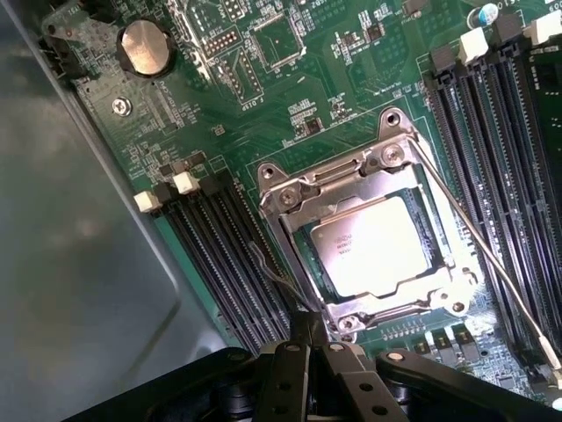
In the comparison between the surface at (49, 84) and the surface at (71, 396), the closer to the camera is the surface at (71, 396).
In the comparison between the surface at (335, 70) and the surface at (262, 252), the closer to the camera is the surface at (335, 70).
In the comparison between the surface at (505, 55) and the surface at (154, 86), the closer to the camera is the surface at (505, 55).
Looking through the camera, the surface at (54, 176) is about 13 cm away.
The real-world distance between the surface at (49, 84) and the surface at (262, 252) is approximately 12 cm.
